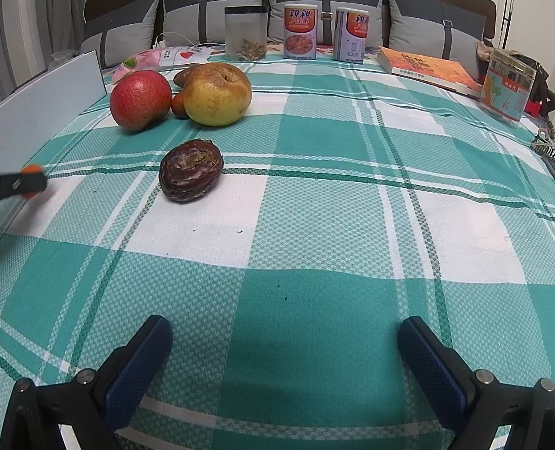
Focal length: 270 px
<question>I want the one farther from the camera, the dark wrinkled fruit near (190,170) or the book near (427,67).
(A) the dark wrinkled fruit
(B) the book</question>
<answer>B</answer>
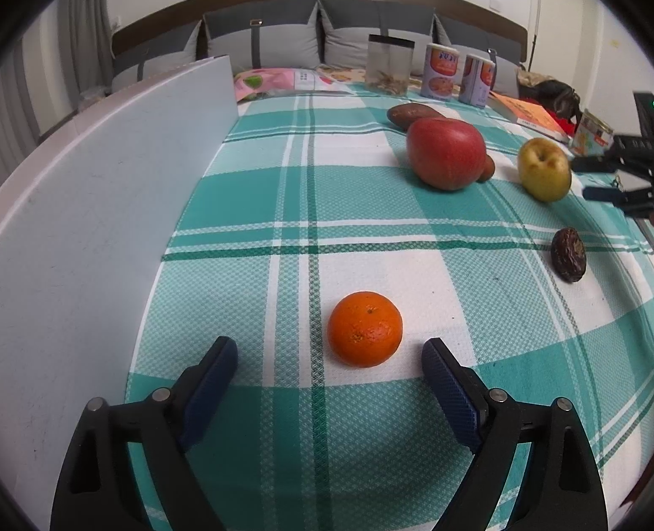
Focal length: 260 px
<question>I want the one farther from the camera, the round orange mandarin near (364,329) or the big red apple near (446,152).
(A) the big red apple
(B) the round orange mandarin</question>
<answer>A</answer>
